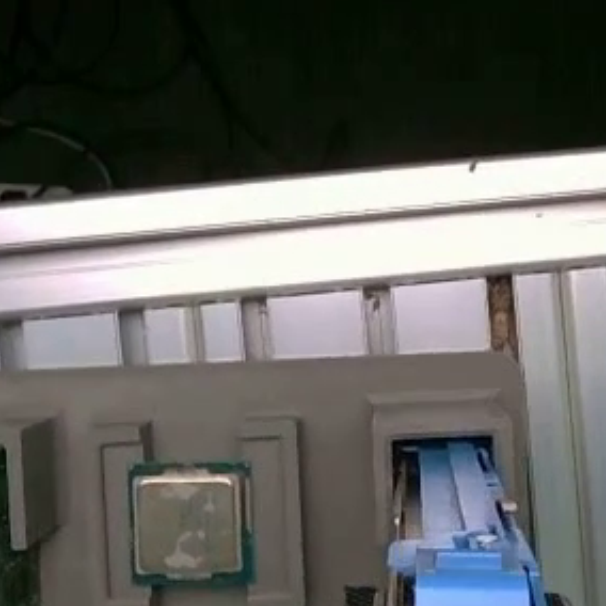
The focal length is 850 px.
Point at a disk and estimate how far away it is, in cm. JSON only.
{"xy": [459, 511], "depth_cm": 17.8}
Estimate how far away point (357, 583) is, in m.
0.267
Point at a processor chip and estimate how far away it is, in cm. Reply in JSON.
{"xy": [186, 521], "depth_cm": 25.5}
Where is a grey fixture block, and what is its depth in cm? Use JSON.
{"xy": [312, 393], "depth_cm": 26.8}
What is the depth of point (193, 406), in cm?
26.6
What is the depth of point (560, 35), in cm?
110.1
